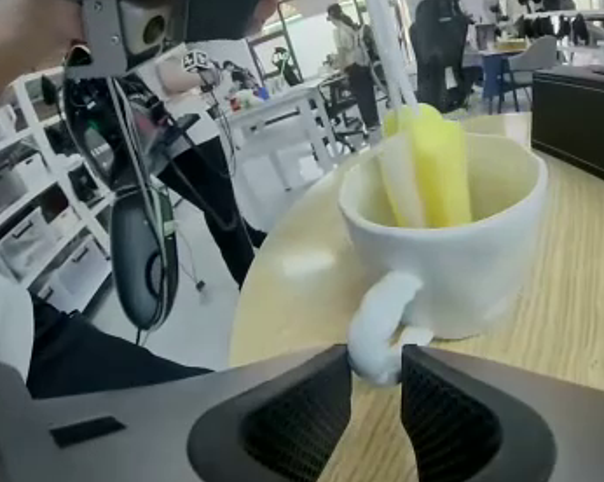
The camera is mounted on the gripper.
Operator: I want to know how far pixel 524,68 is from the camera.
1. 236 cm
2. 136 cm
3. 409 cm
4. 78 cm
Robot: 2
Operator: What's the range from the camera to pixel 507,77?
1. 725 cm
2. 163 cm
3. 344 cm
Robot: 2
Operator: i need the depth for pixel 266,316
1. 44 cm
2. 23 cm
Robot: 2
Operator: Pixel 571,189 is how far from the camera?
1. 17 cm
2. 9 cm
Robot: 1
Operator: Answer this for the image: pixel 281,91 closer to the camera than pixel 487,102?
1. No
2. Yes
Robot: 2
Operator: Looking at this photo, what's the depth of pixel 295,325?
1. 4 cm
2. 21 cm
3. 10 cm
Robot: 2
